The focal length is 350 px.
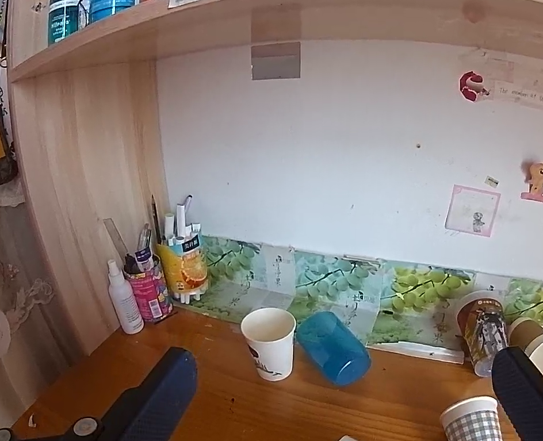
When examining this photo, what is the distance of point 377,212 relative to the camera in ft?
1.717

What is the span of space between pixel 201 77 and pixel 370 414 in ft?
1.895

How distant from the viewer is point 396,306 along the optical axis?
22.17 inches

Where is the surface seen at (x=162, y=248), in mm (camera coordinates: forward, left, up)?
(600, 192, -46)

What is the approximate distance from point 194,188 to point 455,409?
56.1cm

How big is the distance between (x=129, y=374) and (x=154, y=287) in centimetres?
15.8

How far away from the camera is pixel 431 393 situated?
400 mm

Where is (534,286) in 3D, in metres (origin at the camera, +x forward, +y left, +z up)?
(0.436, -0.407, -0.100)

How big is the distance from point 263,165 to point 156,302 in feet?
0.989

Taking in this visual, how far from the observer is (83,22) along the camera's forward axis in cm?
36.1

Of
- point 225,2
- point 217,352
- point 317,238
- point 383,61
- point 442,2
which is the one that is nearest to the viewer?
point 442,2

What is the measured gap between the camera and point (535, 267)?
43.1 centimetres

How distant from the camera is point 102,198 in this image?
541mm

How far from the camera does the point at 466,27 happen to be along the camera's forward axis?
0.249 metres

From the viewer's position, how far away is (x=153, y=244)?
632mm

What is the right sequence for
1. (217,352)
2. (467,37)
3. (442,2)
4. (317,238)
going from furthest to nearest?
(317,238) > (217,352) > (467,37) > (442,2)

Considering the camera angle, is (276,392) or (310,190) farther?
(310,190)

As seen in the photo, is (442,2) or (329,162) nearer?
(442,2)

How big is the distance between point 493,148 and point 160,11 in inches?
17.04

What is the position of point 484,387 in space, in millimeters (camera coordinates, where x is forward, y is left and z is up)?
(386, -288, -233)

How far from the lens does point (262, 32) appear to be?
388mm

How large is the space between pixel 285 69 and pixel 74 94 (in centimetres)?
32.3

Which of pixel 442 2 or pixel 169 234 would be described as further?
pixel 169 234
